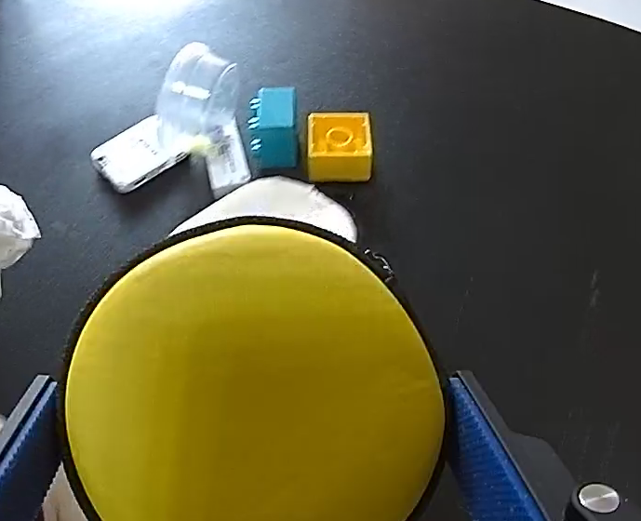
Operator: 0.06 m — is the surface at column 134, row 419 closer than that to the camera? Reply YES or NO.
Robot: NO
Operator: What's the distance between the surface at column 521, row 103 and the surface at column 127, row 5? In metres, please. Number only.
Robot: 0.317
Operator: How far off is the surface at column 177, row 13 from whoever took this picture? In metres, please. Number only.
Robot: 0.406
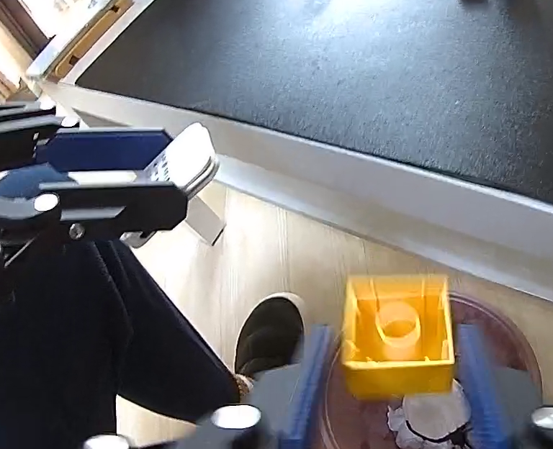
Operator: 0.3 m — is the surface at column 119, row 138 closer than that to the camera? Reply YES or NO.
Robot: YES
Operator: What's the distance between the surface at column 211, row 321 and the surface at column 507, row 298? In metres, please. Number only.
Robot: 0.485
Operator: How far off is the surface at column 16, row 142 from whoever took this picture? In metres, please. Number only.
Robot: 0.165
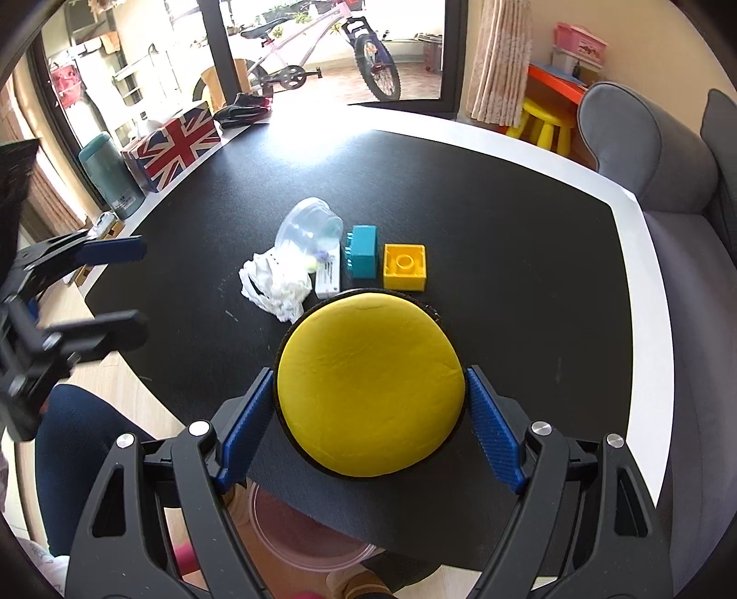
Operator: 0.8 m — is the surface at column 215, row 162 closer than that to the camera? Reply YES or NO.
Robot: YES
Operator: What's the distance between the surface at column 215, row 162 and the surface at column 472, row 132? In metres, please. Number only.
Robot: 0.421
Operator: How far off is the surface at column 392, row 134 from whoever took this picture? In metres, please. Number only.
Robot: 0.373
